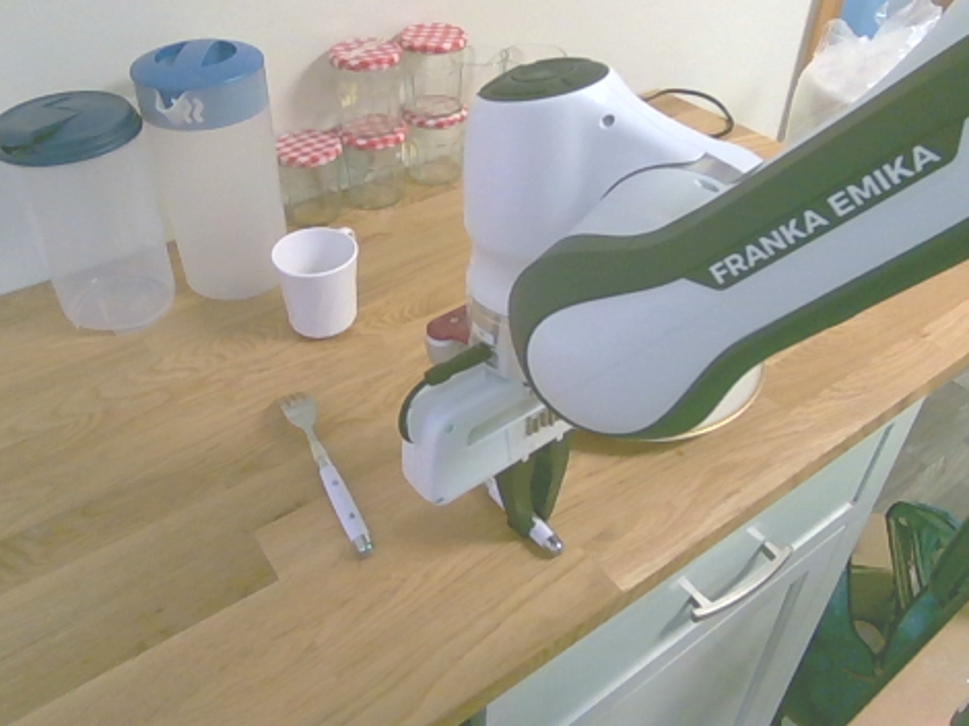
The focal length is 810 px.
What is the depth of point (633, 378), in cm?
32.8
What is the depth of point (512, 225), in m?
0.427
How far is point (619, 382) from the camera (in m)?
0.332
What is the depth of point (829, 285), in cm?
28.8
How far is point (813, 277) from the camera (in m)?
0.288
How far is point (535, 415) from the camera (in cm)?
52.4
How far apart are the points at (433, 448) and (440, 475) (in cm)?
2.3
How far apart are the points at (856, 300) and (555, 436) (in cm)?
28.8
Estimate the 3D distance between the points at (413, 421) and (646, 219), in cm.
19.8
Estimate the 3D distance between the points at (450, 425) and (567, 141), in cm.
18.0
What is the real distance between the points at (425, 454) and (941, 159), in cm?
31.7
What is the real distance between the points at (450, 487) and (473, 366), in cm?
8.1
